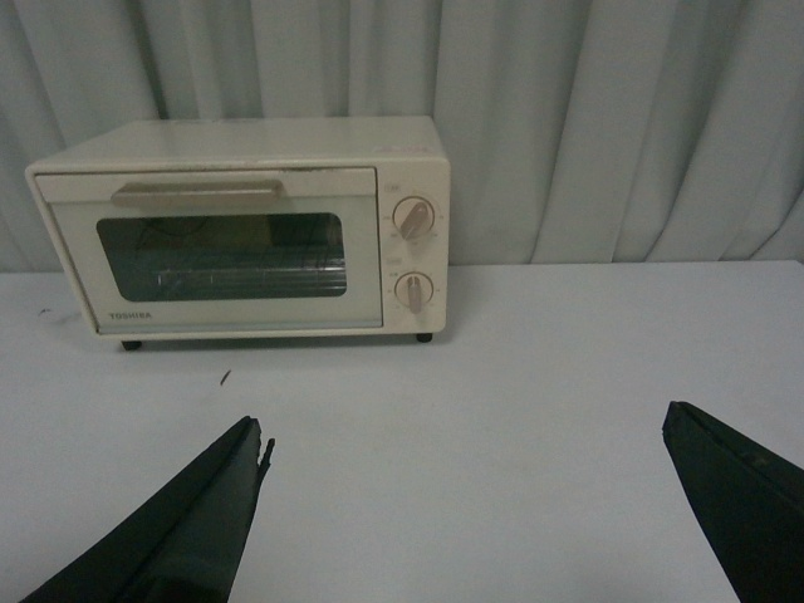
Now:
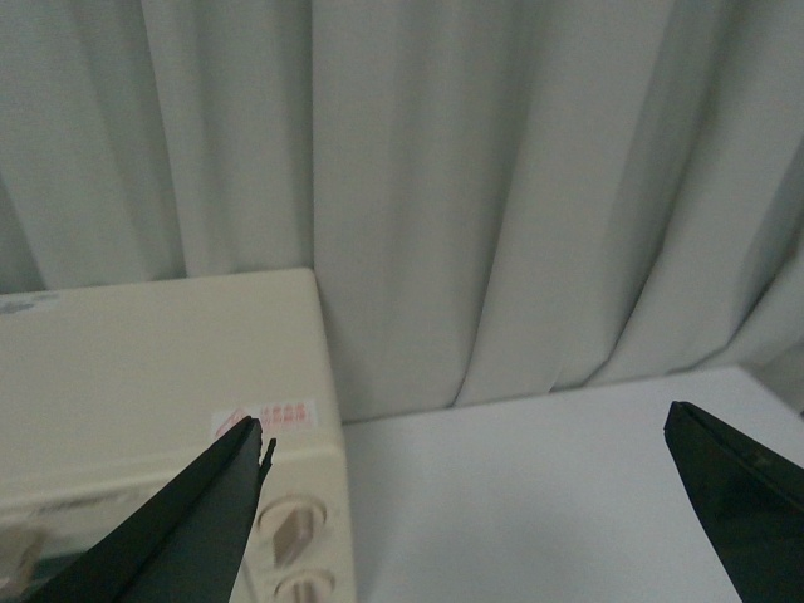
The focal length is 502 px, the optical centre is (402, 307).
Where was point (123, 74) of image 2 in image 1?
out of view
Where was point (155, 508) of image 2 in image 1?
on the gripper
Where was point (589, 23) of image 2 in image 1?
out of view
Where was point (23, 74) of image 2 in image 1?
out of view
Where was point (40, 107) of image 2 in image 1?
out of view
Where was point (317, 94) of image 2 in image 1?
out of view
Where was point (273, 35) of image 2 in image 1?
out of view
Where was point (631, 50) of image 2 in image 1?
out of view
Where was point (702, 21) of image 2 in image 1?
out of view
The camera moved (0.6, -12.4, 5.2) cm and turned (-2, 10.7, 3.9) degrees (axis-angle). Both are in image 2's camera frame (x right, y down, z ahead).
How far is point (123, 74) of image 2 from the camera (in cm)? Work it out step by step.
Match in image 1: out of view, so can't triangulate
Depth ~ 30.5 cm
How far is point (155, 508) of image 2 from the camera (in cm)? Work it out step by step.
Match in image 1: it moves with the camera, so can't triangulate
Depth ~ 7.3 cm
